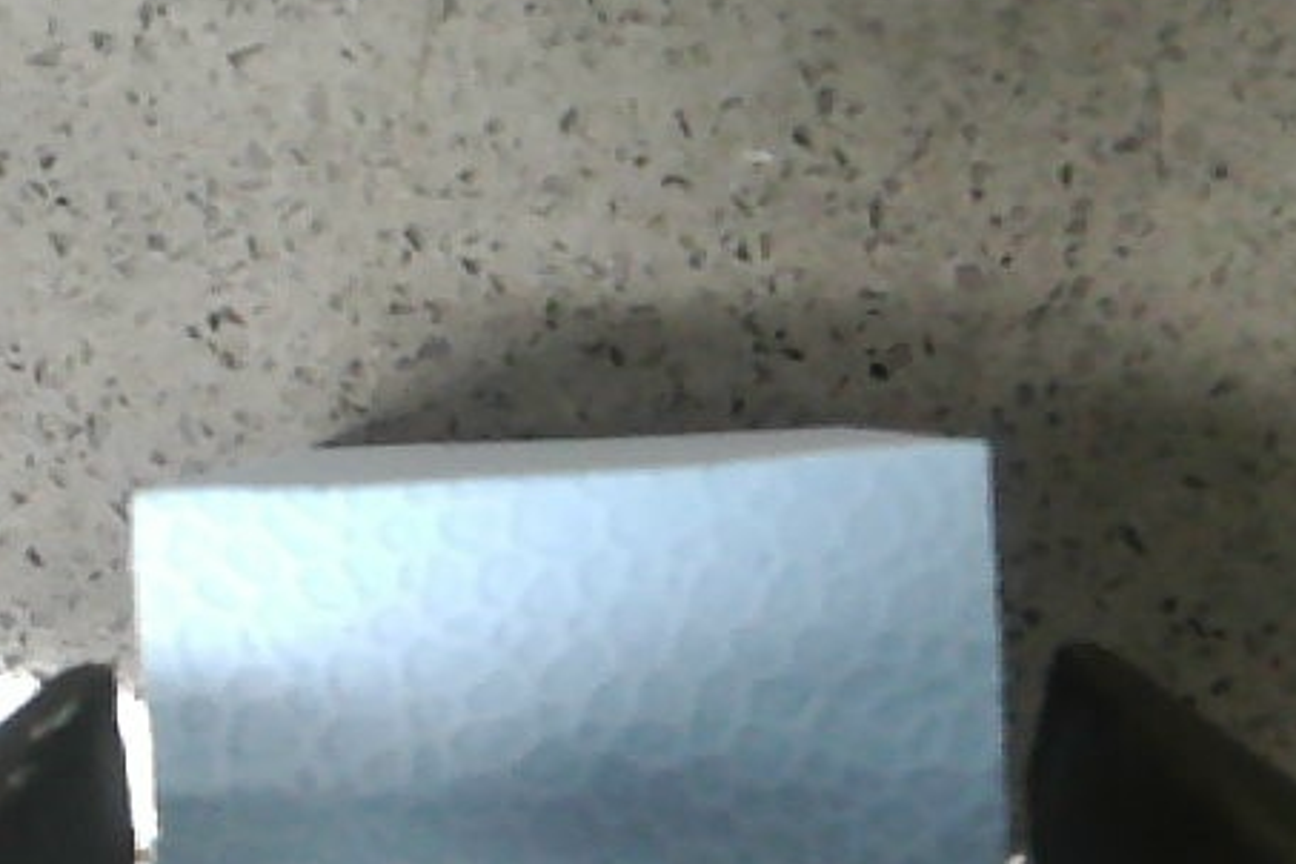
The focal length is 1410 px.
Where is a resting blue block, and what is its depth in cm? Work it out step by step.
Pixel: (582, 753)
Edges: (158, 793), (998, 760)
Size in the image = √((998 − 158)² + (793 − 760)²) = 841 px
Actual size ≈ 5.8 cm
Distance from the camera = focal length × actual size / size in the image = 1410 × 5.8 / 841 = 9.7 cm
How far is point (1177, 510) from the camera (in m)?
0.16
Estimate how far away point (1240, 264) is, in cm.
15.8
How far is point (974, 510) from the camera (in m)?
0.10
